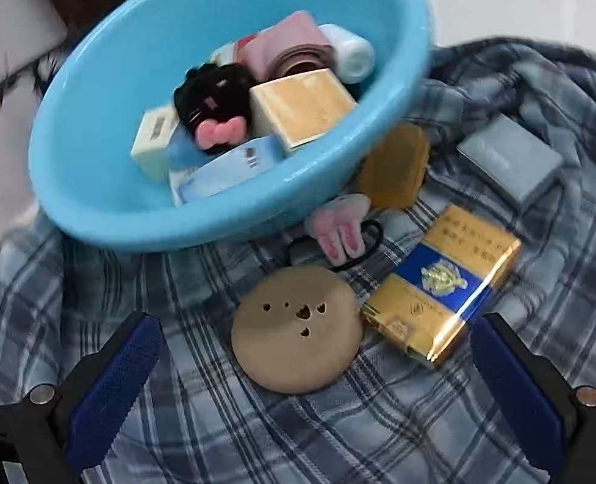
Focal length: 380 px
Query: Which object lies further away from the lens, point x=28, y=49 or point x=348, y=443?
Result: Point x=28, y=49
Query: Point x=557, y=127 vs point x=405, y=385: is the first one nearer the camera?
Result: Nope
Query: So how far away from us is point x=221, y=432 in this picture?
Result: 20.9 centimetres
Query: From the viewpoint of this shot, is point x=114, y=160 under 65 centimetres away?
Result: Yep
